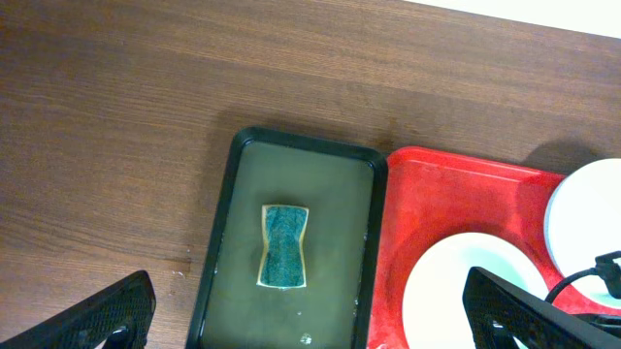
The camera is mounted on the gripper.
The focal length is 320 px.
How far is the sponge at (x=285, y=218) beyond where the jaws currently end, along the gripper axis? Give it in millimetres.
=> about 233 millimetres
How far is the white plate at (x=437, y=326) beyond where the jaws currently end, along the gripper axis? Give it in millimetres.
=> about 189 millimetres
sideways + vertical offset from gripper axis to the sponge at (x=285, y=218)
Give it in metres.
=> left: 0.030 metres / down: 0.132 metres
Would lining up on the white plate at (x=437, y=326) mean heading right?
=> yes
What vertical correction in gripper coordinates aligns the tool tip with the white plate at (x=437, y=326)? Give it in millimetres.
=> down: 258 millimetres
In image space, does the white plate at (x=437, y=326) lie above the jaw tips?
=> no
